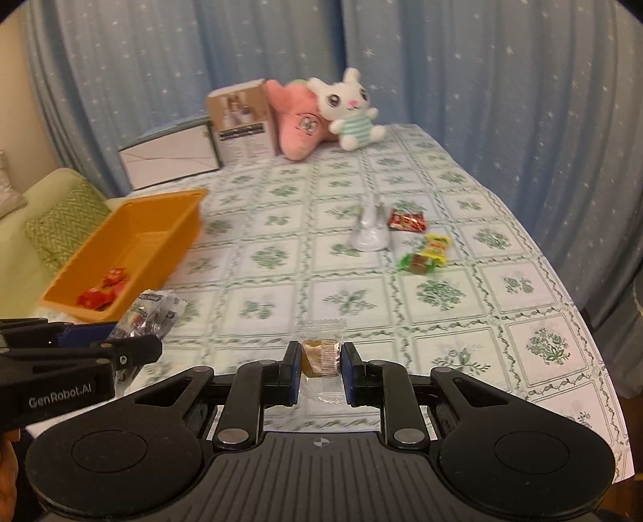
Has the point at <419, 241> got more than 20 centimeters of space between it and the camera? yep
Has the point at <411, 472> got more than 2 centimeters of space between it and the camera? yep
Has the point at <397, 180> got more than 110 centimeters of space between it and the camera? nope
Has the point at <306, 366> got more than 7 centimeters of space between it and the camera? yep
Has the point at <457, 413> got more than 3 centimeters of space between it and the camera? yep
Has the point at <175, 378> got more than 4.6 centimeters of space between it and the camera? yep
